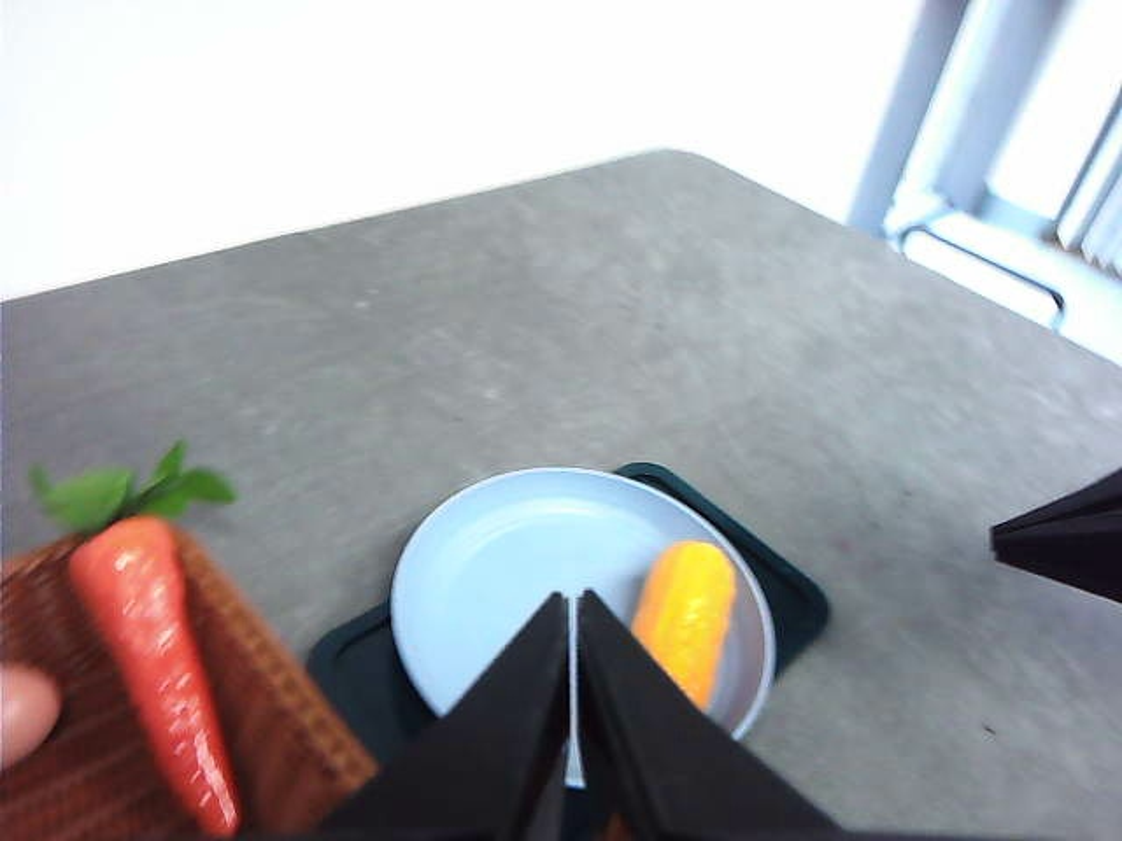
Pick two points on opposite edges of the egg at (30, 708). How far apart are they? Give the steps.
Real size ≈ 3.3 cm
Edge pixels: (30, 668), (30, 752)
Size in the image = 752 - 668 = 84 px
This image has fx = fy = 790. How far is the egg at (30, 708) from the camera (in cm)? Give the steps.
Distance from the camera = focal length × real size / size in the image = 790 × 3.3 / 84 = 31.0 cm
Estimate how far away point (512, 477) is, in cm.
48.5
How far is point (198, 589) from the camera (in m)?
0.355
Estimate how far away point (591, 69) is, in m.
0.900
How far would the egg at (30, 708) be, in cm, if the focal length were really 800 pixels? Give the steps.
Distance from the camera = focal length × real size / size in the image = 800 × 3.3 / 84 = 31.4 cm
